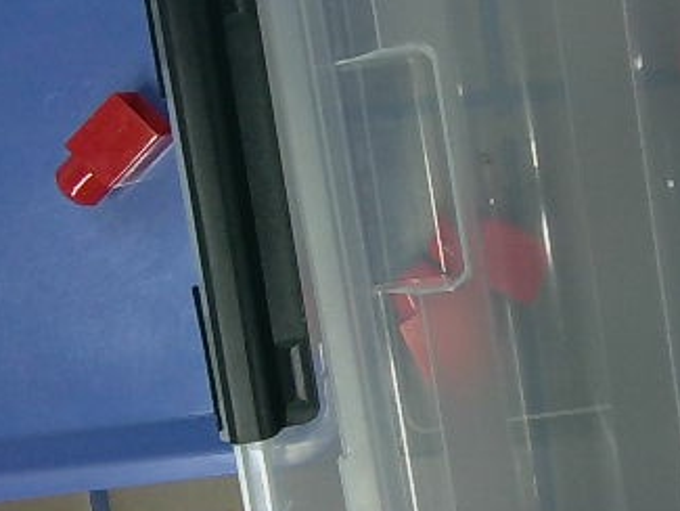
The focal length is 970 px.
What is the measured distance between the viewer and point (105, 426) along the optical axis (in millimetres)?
544

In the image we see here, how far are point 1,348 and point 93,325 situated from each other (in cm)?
5.1

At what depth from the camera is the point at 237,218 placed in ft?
1.098

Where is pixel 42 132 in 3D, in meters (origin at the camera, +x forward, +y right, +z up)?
(0.523, -0.152, 0.064)

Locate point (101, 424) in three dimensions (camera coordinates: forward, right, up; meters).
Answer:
(0.545, -0.126, -0.089)

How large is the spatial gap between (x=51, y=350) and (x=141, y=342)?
48mm

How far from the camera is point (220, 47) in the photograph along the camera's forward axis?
0.330 metres

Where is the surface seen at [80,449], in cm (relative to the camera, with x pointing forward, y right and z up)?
(53.9, -13.5, -10.1)

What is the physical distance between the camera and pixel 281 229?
34.1cm

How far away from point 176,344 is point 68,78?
149mm

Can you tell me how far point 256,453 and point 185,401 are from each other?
204mm

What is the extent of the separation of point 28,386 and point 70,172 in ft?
0.420

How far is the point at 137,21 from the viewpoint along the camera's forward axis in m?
0.506

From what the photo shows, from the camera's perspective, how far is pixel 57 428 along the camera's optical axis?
54.8cm

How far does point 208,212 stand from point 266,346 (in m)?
0.050

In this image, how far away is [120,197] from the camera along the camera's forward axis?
52.3 cm

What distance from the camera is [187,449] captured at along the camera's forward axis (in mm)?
524

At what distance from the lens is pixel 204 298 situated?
34.5cm
